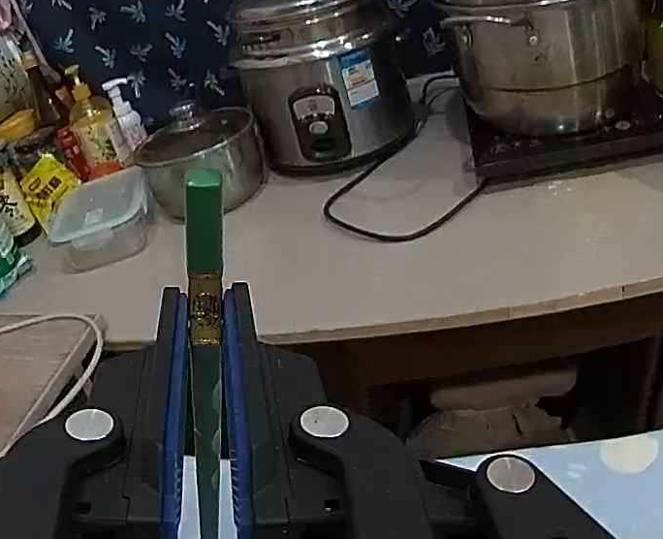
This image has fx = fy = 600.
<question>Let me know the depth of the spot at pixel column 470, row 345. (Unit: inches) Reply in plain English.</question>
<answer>The spot at pixel column 470, row 345 has a depth from the camera of 28.4in.</answer>
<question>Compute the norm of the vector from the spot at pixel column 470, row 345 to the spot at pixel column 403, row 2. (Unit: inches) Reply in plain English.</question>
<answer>Measured point to point, the spot at pixel column 470, row 345 and the spot at pixel column 403, row 2 are 23.4in apart.</answer>
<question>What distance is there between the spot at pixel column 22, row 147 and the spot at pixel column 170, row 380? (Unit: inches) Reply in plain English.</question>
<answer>The actual distance between the spot at pixel column 22, row 147 and the spot at pixel column 170, row 380 is close to 38.4in.</answer>
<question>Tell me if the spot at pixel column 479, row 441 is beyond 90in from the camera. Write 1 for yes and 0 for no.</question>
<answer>0</answer>
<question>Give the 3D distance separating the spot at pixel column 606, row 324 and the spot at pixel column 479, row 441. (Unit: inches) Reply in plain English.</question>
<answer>The spot at pixel column 606, row 324 and the spot at pixel column 479, row 441 sit about 17.6in from each other.</answer>
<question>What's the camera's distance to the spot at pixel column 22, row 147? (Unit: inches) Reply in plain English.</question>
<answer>The camera depth at the spot at pixel column 22, row 147 is 35.5in.</answer>
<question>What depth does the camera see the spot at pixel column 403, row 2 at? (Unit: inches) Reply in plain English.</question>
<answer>The camera depth at the spot at pixel column 403, row 2 is 37.7in.</answer>
